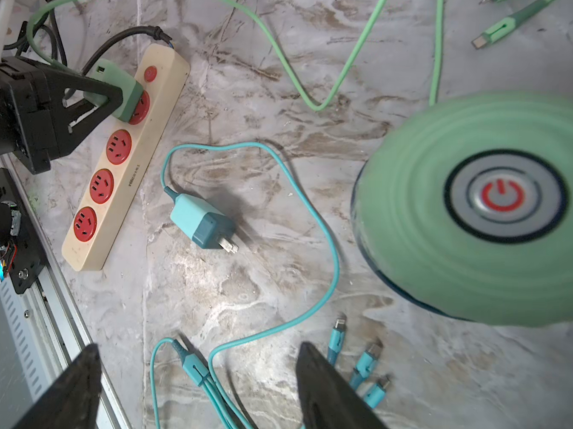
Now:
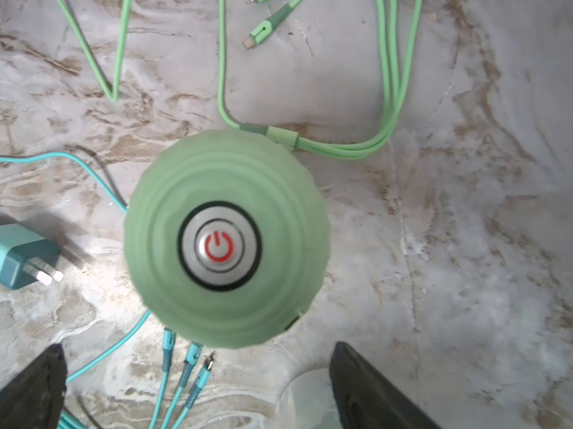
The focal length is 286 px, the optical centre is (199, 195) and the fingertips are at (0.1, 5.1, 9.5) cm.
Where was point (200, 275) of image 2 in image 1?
[476, 226]
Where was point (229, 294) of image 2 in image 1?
[519, 247]
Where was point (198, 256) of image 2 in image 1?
[471, 205]
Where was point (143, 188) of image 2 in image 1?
[398, 146]
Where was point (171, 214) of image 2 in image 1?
[440, 160]
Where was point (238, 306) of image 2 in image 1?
[530, 262]
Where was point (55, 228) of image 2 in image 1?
[234, 209]
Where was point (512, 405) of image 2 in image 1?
out of view
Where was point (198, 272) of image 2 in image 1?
[473, 222]
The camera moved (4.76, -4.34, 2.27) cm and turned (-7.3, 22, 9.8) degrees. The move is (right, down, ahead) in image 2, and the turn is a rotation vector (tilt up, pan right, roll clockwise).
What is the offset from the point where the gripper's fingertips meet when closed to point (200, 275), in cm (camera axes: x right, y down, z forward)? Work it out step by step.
Match in image 1: (476, 226)
Lens distortion: small
Without the rotation = (476, 226) rotated by (7.3, -22, -9.8) degrees = (314, 157)
Shift in y = 157 − 275 = -118 px
Pixels from centre = 157 − 195 = -38 px
Depth = (focal length × move down − pixels from centre × move ahead) / shift = (286 × (-4.34) − (-38) × 2.27) / (-118) = (-1241.24 − (-86.26)) / (-118) = -1154.98 / (-118) = 9.8 cm
Right of the camera ≈ 0.1 cm
Down from the camera ≈ 2.5 cm
From the fingertips = (right, down, depth) − fingertips = (0.1, 2.5, 9.8) − (0.1, 5.1, 9.5) = (0.0, -2.6, 0.3) cm
Would closing now pinch that exact spot? no
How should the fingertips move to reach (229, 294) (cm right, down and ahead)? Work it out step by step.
Match in image 1: (519, 247)
Lens distortion: small
Without the rotation = (519, 247) rotated by (7.3, -22, -9.8) degrees = (340, 168)
Shift in y = 168 − 294 = -126 px
Pixels from centre = 168 − 195 = -27 px
Depth = (focal length × move down − pixels from centre × move ahead) / shift = (286 × (-4.34) − (-27) × 2.27) / (-126) = (-1241.24 − (-61.29)) / (-126) = -1179.95 / (-126) = 9.4 cm
Right of the camera ≈ 1.0 cm
Down from the camera ≈ 3.0 cm
From the fingertips = (right, down, depth) − fingertips = (1.0, 3.0, 9.4) − (0.1, 5.1, 9.5) = (0.9, -2.1, -0.1) cm
Would closing now pinch that exact spot? no
